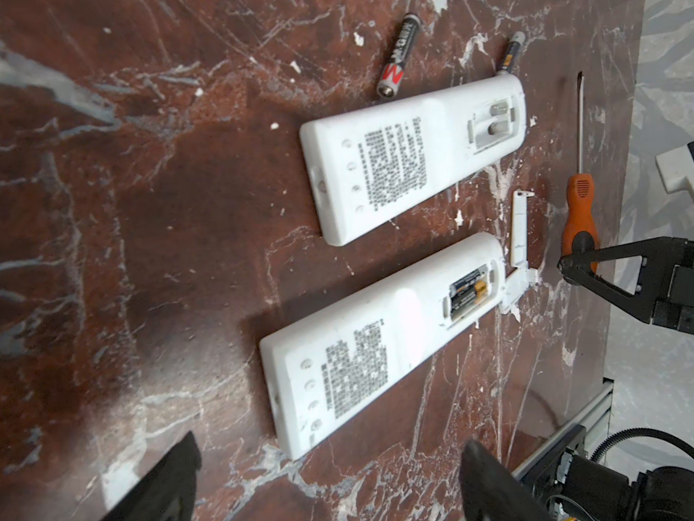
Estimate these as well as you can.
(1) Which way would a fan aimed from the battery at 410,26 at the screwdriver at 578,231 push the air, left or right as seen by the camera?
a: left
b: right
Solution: b
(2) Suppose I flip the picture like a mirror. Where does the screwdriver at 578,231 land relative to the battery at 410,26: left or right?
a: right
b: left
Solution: b
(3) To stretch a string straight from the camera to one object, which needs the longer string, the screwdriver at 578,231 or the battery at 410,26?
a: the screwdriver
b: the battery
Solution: a
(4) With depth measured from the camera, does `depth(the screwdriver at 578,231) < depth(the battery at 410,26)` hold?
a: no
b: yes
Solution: a
